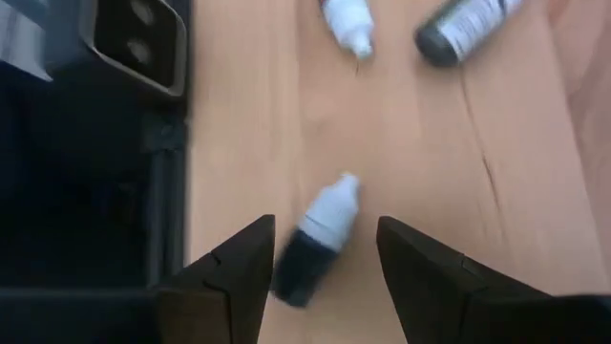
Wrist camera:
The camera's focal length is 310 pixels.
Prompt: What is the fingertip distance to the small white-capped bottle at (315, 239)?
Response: 8mm

